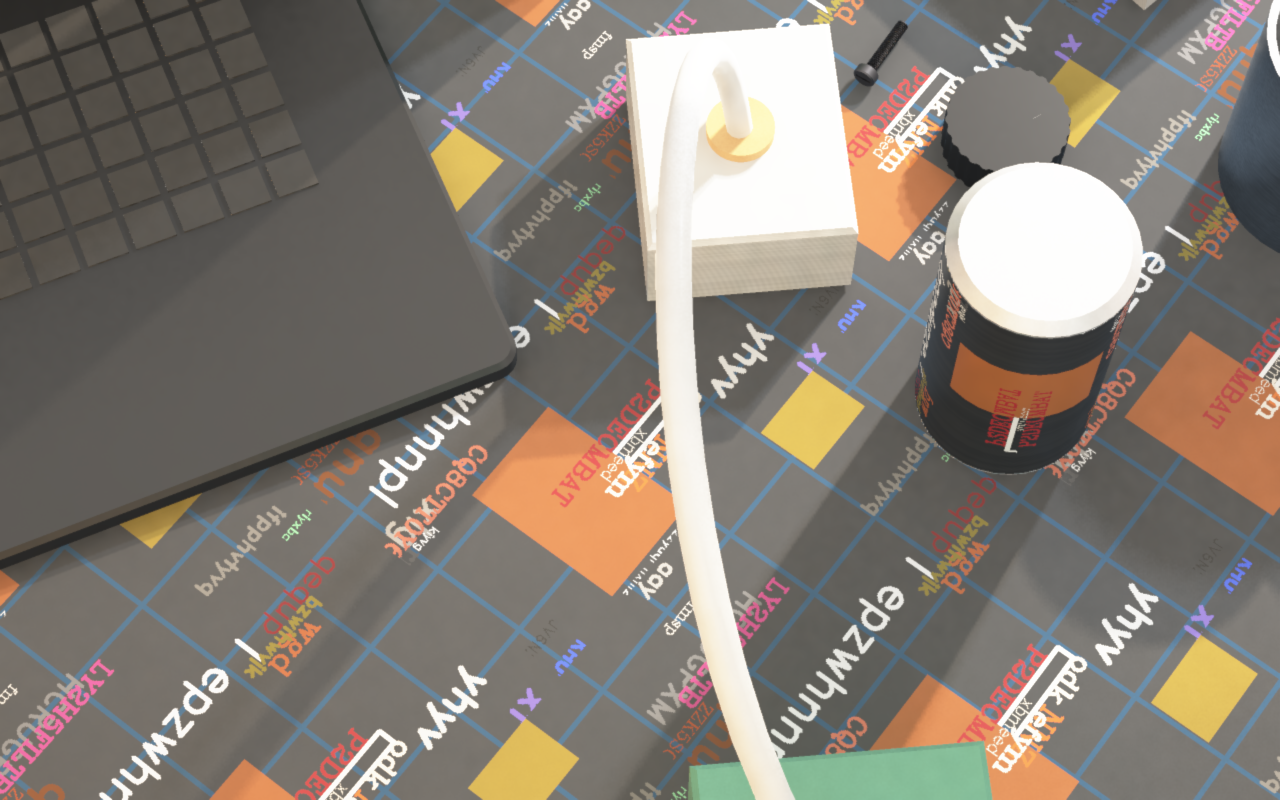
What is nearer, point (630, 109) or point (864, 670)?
point (864, 670)

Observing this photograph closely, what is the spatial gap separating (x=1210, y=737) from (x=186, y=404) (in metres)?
0.388

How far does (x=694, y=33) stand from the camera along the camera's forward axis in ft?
3.661

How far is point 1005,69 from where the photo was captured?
1087 mm

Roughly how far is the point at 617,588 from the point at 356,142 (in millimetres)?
205

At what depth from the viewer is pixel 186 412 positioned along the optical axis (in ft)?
3.388

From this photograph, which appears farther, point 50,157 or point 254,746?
point 50,157

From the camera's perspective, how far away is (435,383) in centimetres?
103.8

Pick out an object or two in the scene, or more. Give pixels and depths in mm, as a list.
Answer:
- cap (1003, 123): 1077 mm
- bolt (879, 56): 1104 mm

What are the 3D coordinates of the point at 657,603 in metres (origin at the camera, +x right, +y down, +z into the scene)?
(0.006, 0.073, 1.014)

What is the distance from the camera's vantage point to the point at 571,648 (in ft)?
3.303

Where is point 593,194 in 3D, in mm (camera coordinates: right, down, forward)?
(-18, -79, 1085)

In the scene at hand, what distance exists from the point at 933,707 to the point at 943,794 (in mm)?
133

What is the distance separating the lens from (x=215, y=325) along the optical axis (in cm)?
104.8

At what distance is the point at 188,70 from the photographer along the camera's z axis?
1093mm

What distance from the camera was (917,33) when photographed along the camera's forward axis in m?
1.116

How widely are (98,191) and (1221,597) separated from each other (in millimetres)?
445

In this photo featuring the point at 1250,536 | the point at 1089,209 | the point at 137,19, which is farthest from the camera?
the point at 137,19
